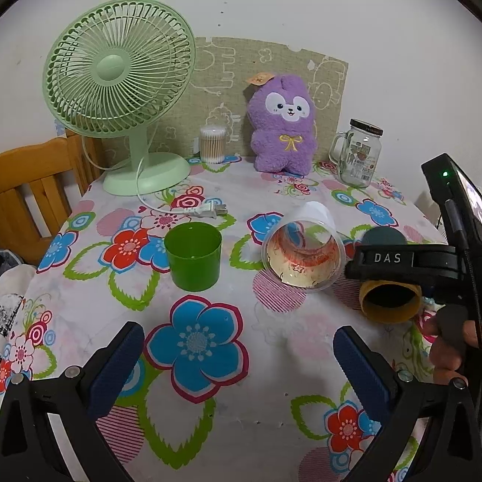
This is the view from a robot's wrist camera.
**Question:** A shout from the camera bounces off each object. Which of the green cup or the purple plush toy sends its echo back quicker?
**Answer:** the green cup

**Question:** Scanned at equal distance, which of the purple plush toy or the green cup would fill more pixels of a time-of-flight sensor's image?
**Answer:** the purple plush toy

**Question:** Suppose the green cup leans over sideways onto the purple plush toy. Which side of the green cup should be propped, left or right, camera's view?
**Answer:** right

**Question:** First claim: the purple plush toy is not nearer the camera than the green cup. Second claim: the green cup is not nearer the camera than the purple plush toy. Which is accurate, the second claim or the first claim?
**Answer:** the first claim

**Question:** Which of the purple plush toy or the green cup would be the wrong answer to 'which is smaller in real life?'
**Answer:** the purple plush toy

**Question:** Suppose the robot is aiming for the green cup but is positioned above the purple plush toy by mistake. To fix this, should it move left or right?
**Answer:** left

